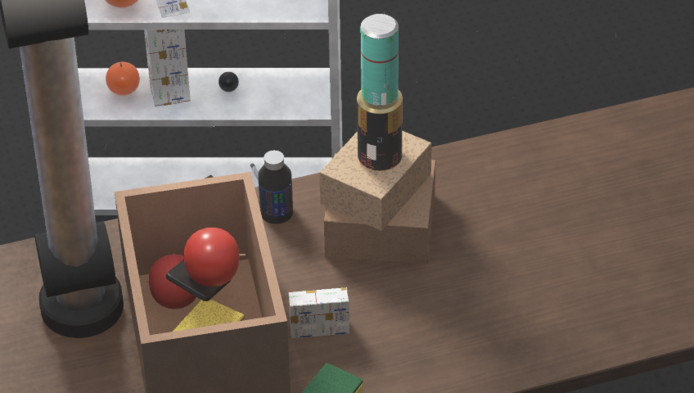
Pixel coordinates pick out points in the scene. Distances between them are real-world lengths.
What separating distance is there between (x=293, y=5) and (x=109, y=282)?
1071mm

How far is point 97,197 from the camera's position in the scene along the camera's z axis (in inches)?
172.41

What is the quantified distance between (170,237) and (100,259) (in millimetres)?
148

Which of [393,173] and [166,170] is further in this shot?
[166,170]

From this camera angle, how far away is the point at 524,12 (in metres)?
4.805

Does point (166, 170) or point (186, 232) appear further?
point (166, 170)

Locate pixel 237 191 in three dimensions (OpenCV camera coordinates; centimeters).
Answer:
(-15.9, -0.8, 316.3)

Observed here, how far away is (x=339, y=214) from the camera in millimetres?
3226

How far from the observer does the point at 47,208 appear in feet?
9.819

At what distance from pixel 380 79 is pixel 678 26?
6.018 ft

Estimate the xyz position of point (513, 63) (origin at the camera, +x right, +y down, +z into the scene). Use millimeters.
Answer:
(360, -287, 4683)

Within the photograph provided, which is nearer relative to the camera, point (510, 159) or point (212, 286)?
point (212, 286)

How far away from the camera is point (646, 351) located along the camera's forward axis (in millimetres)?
3127

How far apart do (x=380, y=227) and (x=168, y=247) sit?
1.034ft

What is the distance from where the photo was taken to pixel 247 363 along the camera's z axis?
299.3cm

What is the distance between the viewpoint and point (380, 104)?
10.192ft

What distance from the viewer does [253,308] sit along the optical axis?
3.194m
